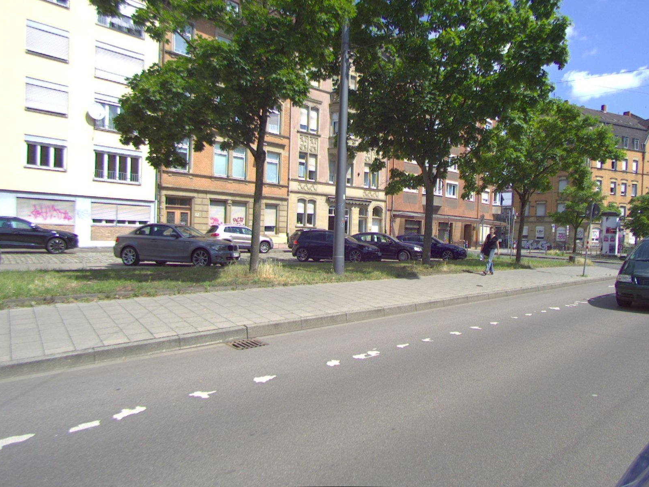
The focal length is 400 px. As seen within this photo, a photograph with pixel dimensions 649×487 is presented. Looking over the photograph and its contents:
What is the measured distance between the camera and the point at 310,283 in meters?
10.4

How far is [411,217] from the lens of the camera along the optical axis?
36108 mm

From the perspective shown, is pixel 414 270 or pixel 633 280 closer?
pixel 633 280

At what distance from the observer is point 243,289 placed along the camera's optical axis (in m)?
9.05

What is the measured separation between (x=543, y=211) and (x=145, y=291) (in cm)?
6331

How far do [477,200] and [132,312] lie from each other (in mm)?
44051

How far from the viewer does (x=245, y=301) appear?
7.82 m

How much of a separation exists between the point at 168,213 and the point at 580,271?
22715 mm

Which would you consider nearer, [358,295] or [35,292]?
[35,292]

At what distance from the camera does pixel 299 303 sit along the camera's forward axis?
794 cm

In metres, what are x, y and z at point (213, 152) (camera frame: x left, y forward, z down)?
(7.28, 26.95, -5.79)

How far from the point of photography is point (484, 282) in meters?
12.0

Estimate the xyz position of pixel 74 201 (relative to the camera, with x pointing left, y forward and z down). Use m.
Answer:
(13.35, 22.16, -2.14)

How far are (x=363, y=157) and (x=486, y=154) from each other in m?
17.7

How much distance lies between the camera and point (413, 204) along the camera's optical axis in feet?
125

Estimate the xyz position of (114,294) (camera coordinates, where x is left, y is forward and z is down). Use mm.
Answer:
(3913, 7712, 912)

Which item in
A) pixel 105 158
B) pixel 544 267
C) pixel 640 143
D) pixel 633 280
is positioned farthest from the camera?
pixel 640 143

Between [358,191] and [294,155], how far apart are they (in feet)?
21.9

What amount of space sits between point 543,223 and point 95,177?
58.4m

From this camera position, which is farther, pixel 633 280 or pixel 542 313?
pixel 633 280

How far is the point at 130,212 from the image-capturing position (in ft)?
78.5

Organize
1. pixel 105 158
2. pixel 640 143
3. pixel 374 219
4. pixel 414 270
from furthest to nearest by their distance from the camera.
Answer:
pixel 640 143
pixel 374 219
pixel 105 158
pixel 414 270

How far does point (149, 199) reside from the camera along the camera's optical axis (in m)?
24.4
